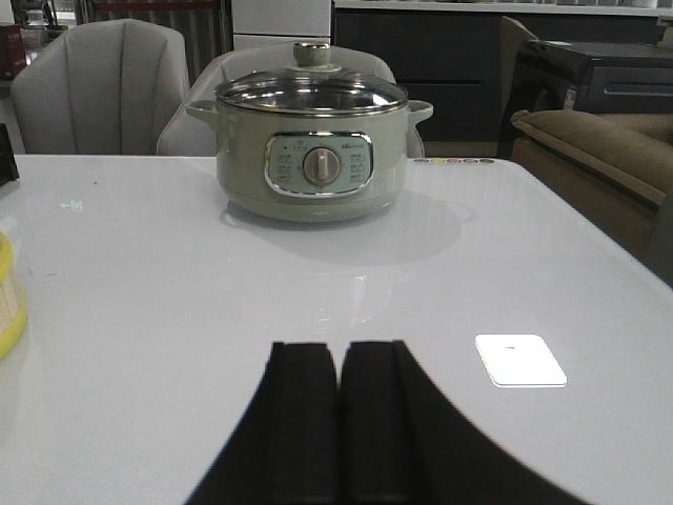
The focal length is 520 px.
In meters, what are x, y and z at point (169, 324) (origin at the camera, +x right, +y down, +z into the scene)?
(-0.137, 0.071, 0.436)

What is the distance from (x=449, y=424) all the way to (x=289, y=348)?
0.128ft

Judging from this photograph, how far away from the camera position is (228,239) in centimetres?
58.3

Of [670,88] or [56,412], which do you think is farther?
[670,88]

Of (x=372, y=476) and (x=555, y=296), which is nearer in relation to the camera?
(x=372, y=476)

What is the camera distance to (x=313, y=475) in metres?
0.078

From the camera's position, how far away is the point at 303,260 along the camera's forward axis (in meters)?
0.544

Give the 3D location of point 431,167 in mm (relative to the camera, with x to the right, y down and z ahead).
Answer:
(162, -118, 848)

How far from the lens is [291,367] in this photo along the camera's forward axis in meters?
0.104

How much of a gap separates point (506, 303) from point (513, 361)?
86mm

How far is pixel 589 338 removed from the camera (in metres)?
0.437

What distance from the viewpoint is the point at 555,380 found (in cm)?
38.7

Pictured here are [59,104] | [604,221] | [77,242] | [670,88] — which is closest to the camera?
[77,242]

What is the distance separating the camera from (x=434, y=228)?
628 millimetres

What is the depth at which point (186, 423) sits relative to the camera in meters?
0.338

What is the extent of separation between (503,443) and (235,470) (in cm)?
30.0

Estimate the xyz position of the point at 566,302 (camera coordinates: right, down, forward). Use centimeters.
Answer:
(21.7, 5.8, 48.6)

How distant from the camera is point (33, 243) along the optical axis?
561 millimetres

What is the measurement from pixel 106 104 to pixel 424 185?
104.5cm

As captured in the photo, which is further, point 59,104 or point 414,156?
point 59,104

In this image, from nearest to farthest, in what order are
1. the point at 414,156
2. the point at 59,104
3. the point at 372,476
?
the point at 372,476, the point at 414,156, the point at 59,104

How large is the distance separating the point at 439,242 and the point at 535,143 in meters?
1.142

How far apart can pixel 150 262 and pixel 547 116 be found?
54.56 inches
